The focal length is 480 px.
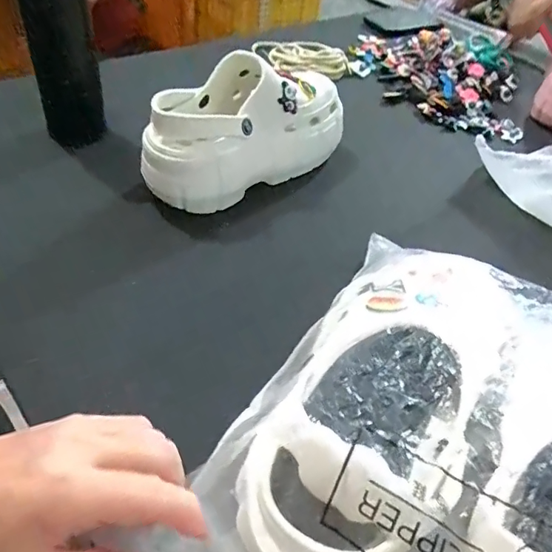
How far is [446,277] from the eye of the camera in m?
0.348

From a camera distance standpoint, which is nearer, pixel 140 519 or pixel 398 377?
pixel 140 519

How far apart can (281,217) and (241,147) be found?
0.090m

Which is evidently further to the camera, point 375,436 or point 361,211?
point 361,211

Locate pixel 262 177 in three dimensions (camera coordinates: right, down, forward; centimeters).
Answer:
(-1.4, -10.3, 50.4)

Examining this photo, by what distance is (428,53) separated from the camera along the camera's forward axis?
78.2 centimetres

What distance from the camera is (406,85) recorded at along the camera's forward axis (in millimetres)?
733

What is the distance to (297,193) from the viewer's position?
0.525 metres

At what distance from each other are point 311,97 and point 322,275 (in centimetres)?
20.4

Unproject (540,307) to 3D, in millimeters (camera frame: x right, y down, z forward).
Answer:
(183, 22, 333)

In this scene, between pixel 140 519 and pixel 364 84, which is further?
pixel 364 84

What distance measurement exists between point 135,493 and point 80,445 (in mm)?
34

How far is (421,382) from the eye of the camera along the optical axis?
0.253 m

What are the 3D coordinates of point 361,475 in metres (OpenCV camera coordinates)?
(0.039, 0.091, 0.220)

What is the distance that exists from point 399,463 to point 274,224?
33.1cm

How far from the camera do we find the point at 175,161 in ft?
1.418

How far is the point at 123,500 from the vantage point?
209 millimetres

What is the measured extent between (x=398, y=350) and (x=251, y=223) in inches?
11.38

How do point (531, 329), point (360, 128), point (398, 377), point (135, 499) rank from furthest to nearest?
point (360, 128)
point (531, 329)
point (398, 377)
point (135, 499)

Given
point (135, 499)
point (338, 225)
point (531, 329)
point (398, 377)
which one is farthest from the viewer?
point (338, 225)

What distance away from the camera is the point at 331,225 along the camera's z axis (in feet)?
1.797

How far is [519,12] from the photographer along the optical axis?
727 mm

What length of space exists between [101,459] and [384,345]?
0.510 feet
